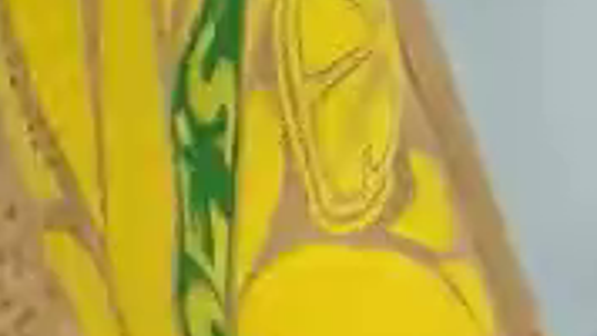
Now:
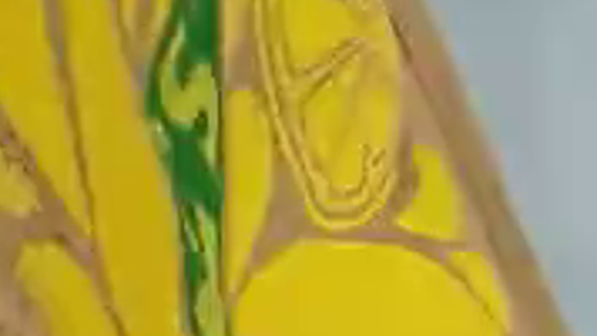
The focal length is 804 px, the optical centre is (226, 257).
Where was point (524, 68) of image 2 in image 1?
[520, 7]
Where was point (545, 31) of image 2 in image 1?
out of view
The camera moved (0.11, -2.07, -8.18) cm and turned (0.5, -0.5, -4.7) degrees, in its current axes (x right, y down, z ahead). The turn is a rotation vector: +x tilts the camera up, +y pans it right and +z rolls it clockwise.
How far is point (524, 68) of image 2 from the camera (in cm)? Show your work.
Match in image 1: (520, 7)
Lens distortion: small
With the camera's turn undone = (520, 7) rotated by (-0.5, 0.5, 4.7) degrees = (546, 39)
Disparity in y = 39 − 68 = -29 px
Pixels from centre = 39 − 257 = -218 px
Depth = (focal length × move down − pixels from centre × move ahead) / disparity = (804 × (-2.07) − (-218) × (-8.18)) / (-29) = (-1664.28 − 1783.24) / (-29) = -3447.52 / (-29) = 118.9 cm
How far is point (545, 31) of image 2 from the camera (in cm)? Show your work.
Match in image 1: out of view, so can't triangulate
Depth ≈ 116.2 cm
